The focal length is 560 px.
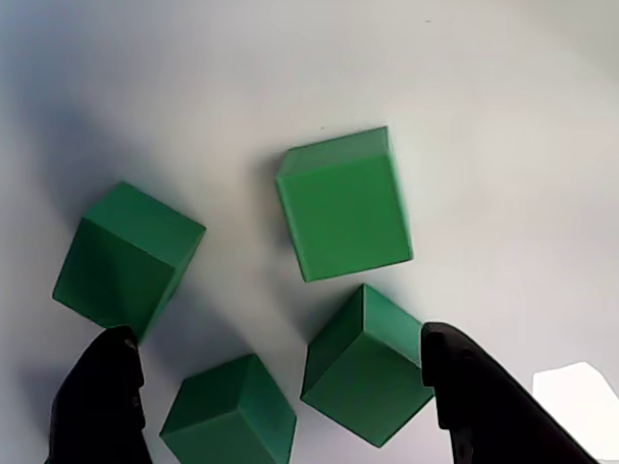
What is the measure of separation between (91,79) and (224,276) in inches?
2.16

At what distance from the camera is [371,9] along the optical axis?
101mm

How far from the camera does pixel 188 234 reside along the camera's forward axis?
0.11m

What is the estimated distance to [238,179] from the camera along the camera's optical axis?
0.381 feet

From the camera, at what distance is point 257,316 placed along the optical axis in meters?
0.13

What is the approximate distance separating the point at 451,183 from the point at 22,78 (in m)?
0.10

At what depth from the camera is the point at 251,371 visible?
0.12m

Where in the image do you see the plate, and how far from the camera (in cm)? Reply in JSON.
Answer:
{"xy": [494, 108], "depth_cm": 10.6}

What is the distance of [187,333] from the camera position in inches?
5.20

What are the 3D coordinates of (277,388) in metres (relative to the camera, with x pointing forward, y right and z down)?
(0.132, -0.008, 0.038)

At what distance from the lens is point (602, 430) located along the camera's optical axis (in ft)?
0.44

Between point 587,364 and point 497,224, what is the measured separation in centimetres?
4.9

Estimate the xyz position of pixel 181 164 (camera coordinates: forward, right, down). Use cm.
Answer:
(11.6, -2.8, -1.4)

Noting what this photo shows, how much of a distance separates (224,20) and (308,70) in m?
0.02

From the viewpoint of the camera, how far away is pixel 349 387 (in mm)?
107
